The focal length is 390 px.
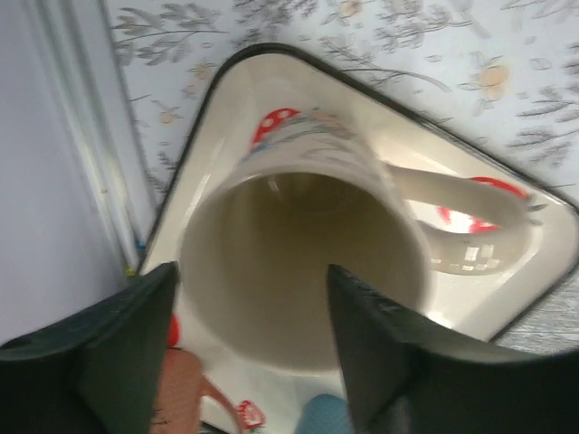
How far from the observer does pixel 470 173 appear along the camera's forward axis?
0.258 m

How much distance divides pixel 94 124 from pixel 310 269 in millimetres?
209

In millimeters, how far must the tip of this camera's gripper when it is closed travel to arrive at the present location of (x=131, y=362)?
71

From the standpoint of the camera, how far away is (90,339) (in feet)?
0.229

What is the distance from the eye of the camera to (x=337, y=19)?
9.10 inches

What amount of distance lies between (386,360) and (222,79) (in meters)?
0.220

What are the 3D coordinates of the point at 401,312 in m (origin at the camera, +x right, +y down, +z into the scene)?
(0.027, 0.023, 0.096)

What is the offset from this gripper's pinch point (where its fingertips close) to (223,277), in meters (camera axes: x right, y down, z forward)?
(-0.014, 0.006, 0.020)

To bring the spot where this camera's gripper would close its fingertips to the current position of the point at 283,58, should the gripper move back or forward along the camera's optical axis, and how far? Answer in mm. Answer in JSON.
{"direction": "forward", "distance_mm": 88}

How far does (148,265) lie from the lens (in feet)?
1.038

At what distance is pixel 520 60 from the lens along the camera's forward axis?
0.231m

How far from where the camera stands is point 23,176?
274 mm

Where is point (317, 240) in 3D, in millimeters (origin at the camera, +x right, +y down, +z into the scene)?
(17, 14, 245)

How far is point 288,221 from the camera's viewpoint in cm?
25.8

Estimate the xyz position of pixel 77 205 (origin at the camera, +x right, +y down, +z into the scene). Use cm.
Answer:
(-18.9, -1.0, 33.1)

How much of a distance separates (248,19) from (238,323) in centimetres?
18.0

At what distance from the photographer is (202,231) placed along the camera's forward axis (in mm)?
151

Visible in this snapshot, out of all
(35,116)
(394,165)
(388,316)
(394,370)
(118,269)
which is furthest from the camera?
(118,269)

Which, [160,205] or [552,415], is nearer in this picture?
[552,415]

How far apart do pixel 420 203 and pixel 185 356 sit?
0.246m

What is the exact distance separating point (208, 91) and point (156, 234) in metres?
0.119

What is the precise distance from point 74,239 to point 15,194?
72 millimetres

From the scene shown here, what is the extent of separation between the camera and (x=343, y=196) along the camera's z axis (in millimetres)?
266

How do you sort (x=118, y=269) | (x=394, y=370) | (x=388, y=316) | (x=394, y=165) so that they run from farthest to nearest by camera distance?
(x=118, y=269) > (x=394, y=165) > (x=388, y=316) > (x=394, y=370)

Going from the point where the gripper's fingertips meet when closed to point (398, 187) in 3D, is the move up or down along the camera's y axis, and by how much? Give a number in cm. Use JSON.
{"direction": "up", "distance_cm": 4.0}

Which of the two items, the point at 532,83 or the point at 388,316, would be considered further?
the point at 532,83

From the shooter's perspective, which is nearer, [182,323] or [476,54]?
[476,54]
